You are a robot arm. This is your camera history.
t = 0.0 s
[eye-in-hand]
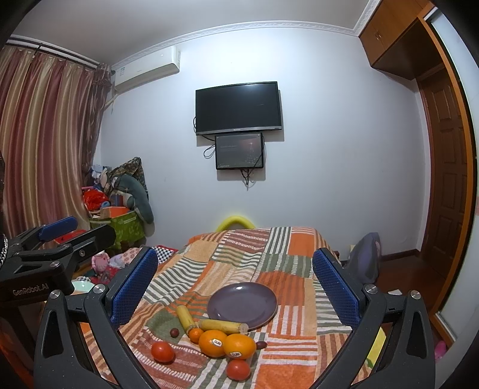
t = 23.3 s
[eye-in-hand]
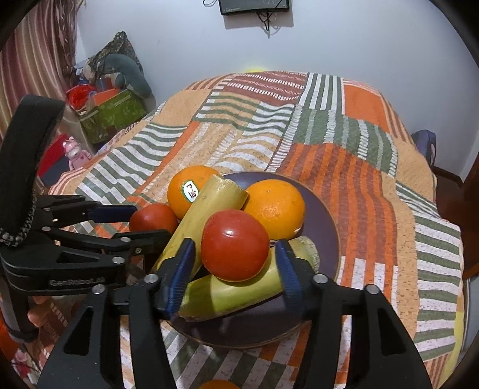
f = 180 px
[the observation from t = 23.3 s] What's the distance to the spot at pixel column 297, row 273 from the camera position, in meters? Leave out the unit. 0.08
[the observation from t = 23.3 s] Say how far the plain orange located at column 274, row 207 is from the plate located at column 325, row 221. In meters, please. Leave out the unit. 0.06
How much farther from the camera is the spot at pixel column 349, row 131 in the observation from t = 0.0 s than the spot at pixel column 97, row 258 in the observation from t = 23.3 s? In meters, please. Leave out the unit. 1.25
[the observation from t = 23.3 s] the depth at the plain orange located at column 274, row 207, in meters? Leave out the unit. 0.15
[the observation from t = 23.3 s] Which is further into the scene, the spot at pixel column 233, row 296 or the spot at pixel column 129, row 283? spot at pixel column 129, row 283
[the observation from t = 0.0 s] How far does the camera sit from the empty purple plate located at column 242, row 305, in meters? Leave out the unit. 0.47
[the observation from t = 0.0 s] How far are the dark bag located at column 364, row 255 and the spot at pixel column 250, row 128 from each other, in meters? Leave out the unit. 1.42
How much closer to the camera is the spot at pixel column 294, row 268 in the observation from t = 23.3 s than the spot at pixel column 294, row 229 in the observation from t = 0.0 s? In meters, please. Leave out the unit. 0.83
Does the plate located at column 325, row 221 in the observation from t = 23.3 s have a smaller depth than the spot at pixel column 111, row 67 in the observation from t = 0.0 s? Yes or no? yes
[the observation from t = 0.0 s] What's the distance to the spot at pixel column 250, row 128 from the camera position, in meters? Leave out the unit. 1.43
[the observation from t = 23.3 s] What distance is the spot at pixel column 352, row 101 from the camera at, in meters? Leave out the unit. 0.33
